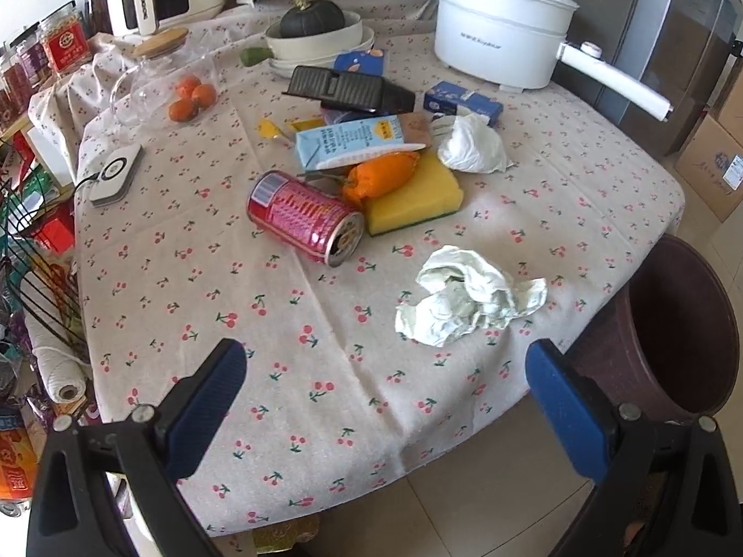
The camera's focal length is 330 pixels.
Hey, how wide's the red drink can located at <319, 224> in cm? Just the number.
4.6
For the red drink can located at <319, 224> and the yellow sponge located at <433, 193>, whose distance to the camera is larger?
yellow sponge
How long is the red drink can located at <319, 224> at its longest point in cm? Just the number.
9.6
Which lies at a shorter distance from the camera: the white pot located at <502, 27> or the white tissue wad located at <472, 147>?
white tissue wad
